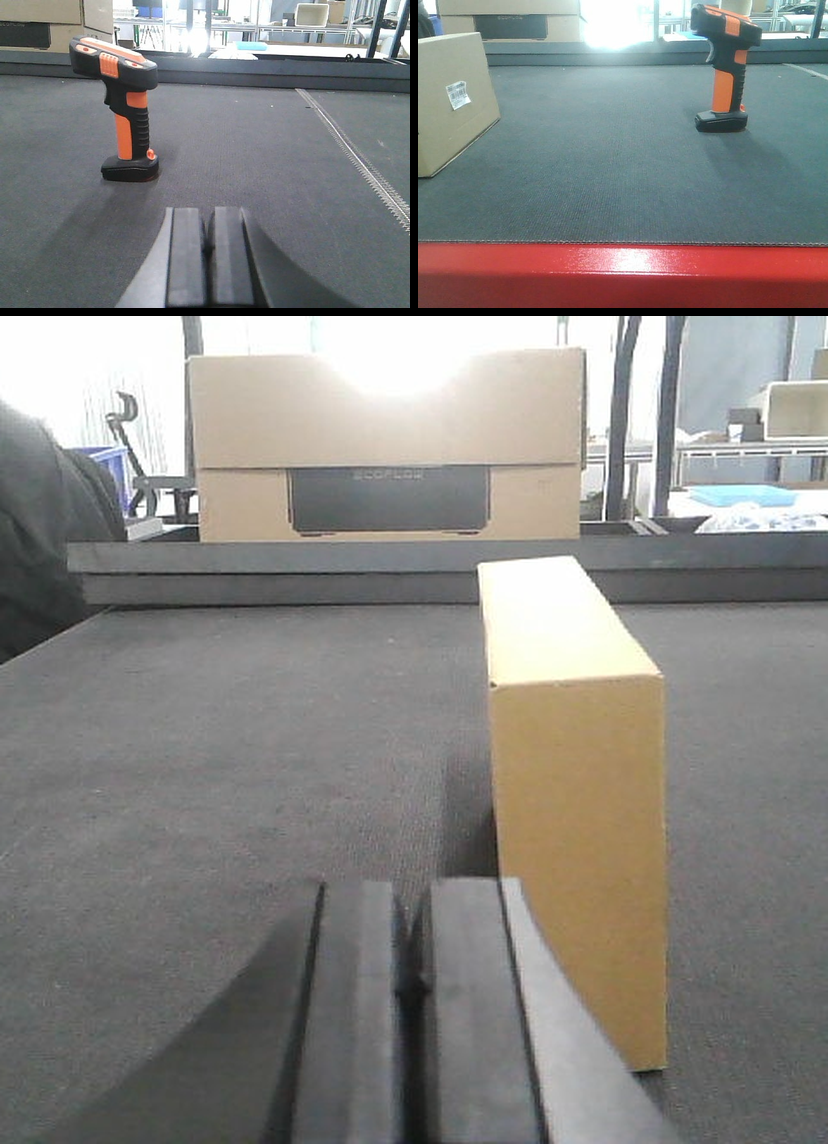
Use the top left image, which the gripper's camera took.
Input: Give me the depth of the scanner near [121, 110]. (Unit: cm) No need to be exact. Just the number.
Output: 41
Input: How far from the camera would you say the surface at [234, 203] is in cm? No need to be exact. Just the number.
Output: 40
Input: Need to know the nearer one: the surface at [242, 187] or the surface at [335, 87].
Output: surface at [242, 187]
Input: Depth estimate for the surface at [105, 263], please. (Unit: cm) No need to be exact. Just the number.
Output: 30
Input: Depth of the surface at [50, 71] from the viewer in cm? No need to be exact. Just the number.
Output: 103
